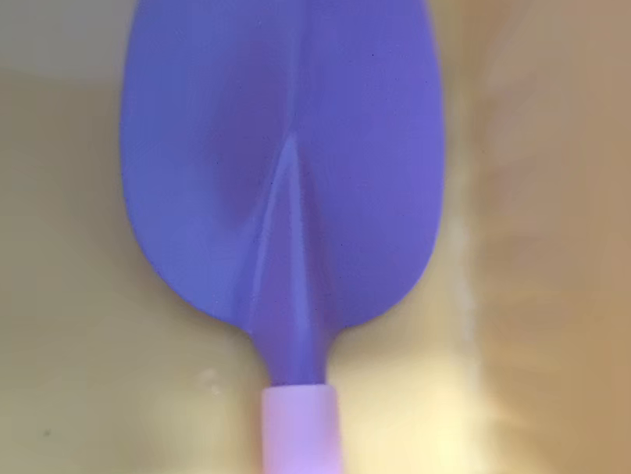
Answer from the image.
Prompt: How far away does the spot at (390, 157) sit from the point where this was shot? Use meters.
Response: 0.124 meters

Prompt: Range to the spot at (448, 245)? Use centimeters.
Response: 13.8 centimeters

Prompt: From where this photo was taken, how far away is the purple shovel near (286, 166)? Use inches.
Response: 4.8 inches

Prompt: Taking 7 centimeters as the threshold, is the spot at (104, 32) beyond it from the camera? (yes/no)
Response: yes

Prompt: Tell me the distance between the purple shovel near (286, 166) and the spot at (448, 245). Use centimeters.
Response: 4.6 centimeters

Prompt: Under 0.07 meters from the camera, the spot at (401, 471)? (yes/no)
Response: no

